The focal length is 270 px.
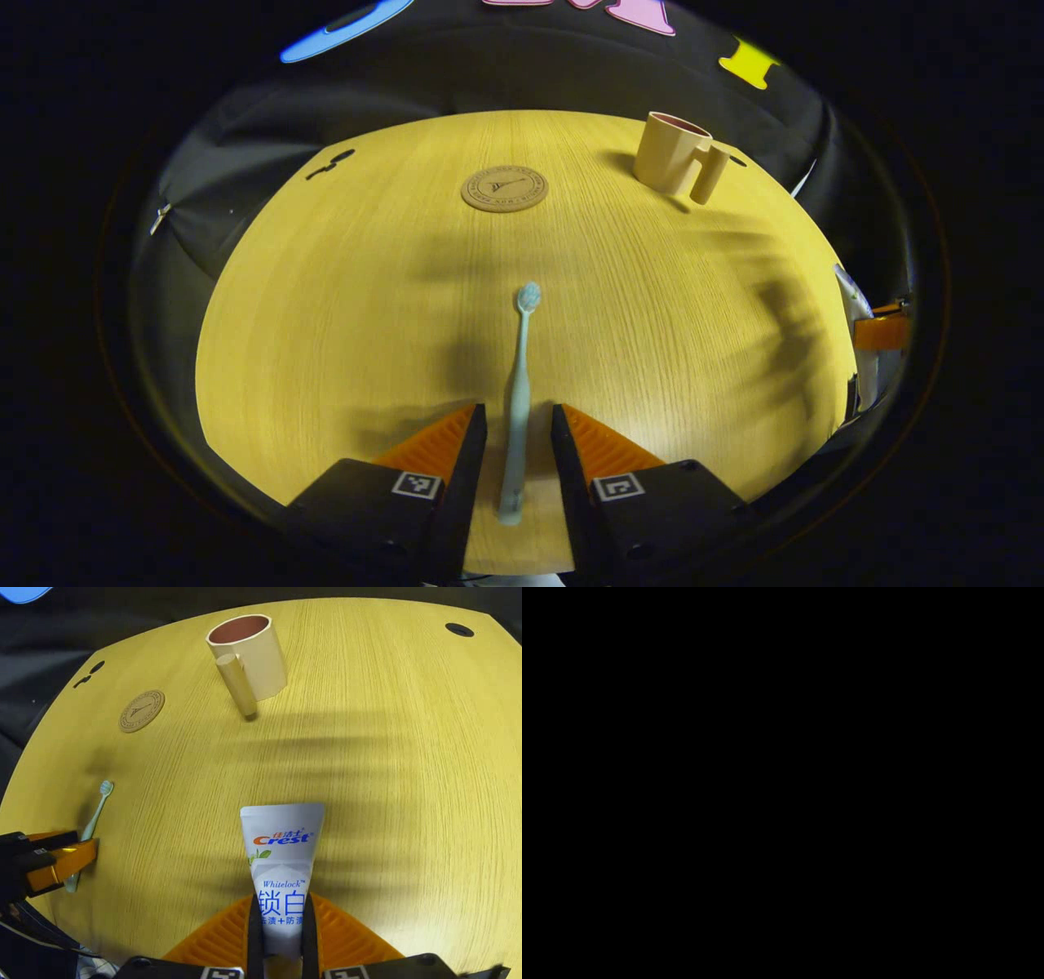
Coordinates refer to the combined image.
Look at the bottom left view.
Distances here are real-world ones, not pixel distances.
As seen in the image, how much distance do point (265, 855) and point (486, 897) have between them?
21.0 centimetres

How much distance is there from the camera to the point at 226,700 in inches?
13.49

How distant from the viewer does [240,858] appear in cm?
24.1

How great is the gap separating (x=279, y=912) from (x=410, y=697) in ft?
0.948

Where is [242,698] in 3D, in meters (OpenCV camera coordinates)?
(-0.020, -0.099, 0.267)

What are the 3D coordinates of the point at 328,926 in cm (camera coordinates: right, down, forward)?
(2.9, 7.3, 10.1)

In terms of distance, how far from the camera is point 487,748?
0.209 m

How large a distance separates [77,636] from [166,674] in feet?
1.648

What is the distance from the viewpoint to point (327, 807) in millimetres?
239

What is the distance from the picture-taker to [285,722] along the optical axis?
0.296 m

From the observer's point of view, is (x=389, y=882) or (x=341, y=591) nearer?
(x=389, y=882)

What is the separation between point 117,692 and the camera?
0.456 m

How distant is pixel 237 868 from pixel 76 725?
486mm

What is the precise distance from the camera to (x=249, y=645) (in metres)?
0.248

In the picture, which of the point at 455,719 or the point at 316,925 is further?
the point at 455,719

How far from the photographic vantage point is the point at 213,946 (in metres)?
0.088

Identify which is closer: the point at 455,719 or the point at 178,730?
the point at 455,719
